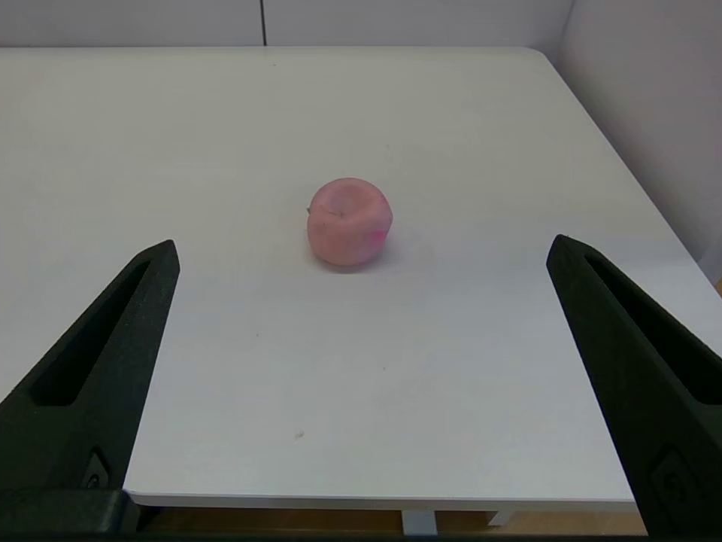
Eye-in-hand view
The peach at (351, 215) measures 2.1 inches across.
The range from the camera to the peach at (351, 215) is 12.5 inches.
